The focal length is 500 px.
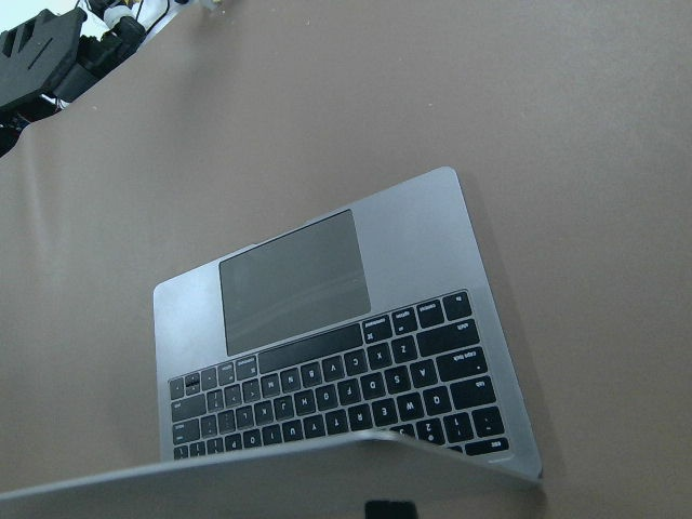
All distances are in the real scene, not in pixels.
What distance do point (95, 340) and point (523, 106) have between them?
457mm

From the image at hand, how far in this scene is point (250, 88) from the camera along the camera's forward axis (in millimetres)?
490

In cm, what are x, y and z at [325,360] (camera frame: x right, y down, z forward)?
(-1.6, 7.6, 36.9)

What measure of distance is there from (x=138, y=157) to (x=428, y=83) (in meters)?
0.33

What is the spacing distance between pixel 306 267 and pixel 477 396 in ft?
0.53

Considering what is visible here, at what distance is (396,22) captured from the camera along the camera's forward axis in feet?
1.39

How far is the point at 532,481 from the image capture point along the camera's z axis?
287 millimetres

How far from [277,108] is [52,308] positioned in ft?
1.13

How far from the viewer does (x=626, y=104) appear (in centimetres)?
31.9

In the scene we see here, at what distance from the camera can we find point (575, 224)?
12.48 inches

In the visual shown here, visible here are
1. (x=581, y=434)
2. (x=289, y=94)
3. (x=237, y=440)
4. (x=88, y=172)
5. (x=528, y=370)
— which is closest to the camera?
(x=581, y=434)

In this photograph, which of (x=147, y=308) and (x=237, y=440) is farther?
(x=147, y=308)

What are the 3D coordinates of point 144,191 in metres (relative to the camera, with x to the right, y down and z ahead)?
(-0.216, -0.070, 0.532)

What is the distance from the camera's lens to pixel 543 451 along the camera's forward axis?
0.971ft

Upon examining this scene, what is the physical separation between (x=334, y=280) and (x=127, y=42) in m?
0.54

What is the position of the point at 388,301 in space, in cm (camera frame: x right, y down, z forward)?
(2.9, 3.1, 35.6)

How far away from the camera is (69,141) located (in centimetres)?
62.4

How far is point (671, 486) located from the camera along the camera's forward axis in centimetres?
26.4

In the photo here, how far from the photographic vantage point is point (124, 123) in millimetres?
578

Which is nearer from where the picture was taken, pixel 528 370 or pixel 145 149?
pixel 528 370

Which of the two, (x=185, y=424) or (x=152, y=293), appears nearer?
(x=185, y=424)

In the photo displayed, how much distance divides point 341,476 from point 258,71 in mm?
430

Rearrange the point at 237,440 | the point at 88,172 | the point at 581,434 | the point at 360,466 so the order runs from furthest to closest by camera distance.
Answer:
the point at 88,172, the point at 237,440, the point at 581,434, the point at 360,466
